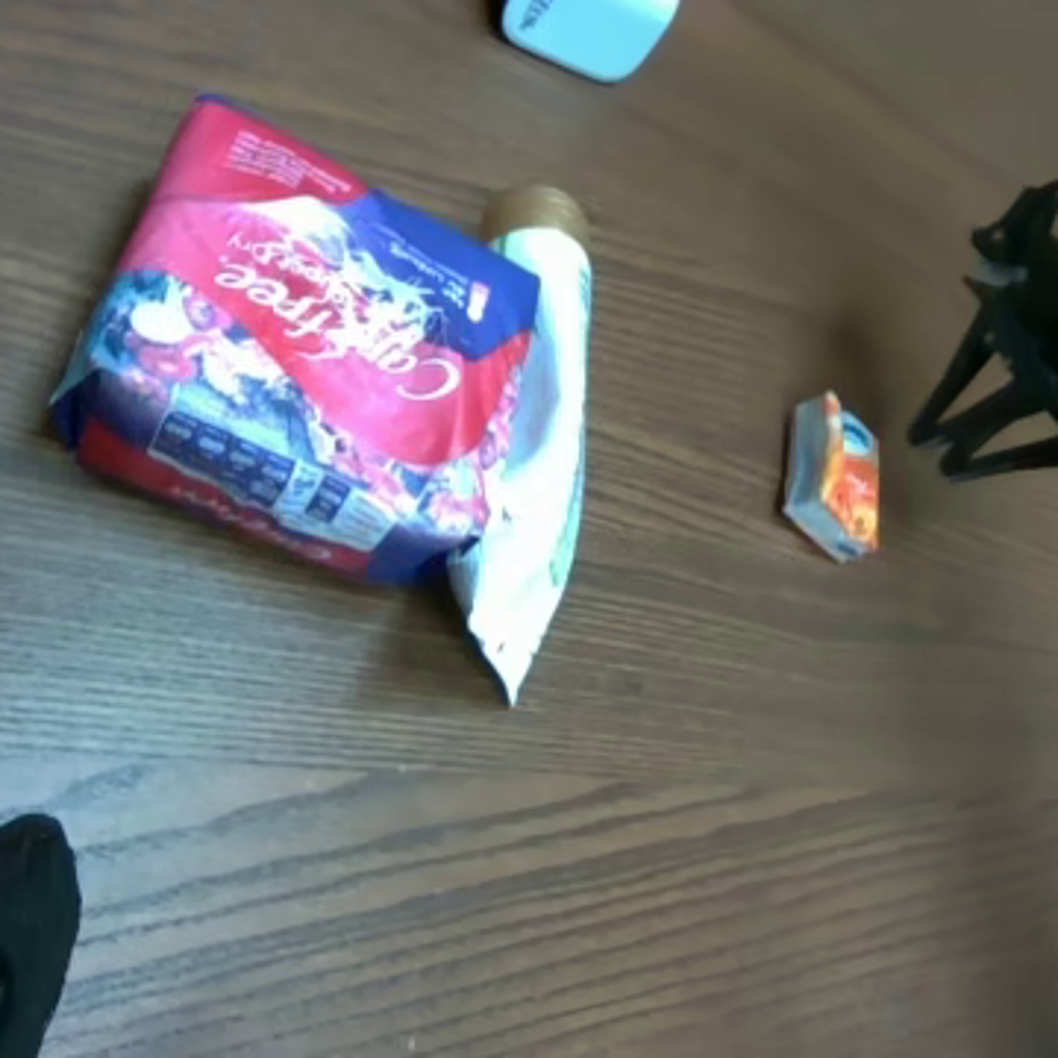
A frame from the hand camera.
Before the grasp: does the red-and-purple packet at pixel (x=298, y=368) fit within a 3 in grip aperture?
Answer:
Nope.
